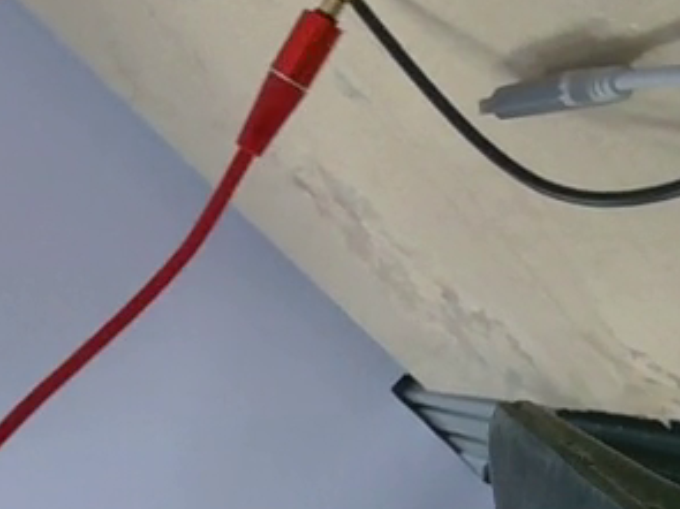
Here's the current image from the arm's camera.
**Distance between pixel [425, 399] and pixel [44, 44] please
Use cm.**
37.9 cm

**which one closer to camera, pixel [383, 293] or pixel [425, 399]?**
Pixel [383, 293]

**Please report the distance between the lens and pixel [660, 88]. Use cm.**
23.9 cm

**Not the pixel distance, the real one: how far is pixel [132, 134] from pixel [399, 86], in cm?**
43.0 cm

**Estimate how far from the lens pixel [44, 44] is. Use cm.**
72.3 cm

**How much more distant from the viewpoint is pixel [132, 134] than pixel [399, 86], in cm?**
39.2 cm

**Camera distance of pixel [568, 413], in cm?**
49.8 cm

